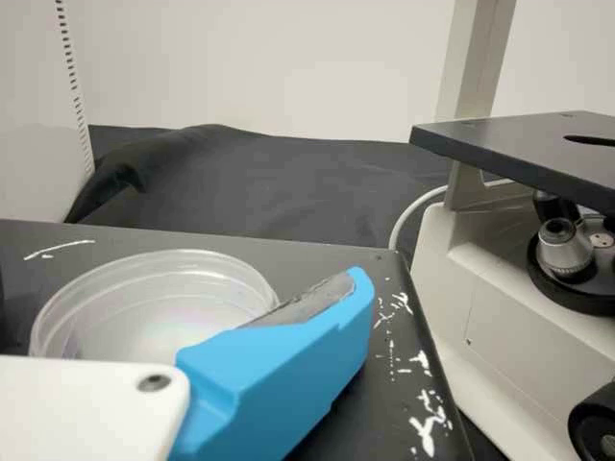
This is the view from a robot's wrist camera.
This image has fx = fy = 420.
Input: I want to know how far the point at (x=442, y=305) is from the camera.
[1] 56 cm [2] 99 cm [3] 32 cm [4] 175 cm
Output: 3
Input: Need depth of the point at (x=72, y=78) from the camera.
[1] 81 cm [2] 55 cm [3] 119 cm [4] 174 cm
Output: 2
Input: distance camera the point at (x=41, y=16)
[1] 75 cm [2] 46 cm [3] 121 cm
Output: 2
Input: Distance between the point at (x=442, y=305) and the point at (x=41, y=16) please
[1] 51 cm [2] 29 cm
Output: 1
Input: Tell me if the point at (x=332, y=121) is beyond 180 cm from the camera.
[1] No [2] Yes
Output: 1
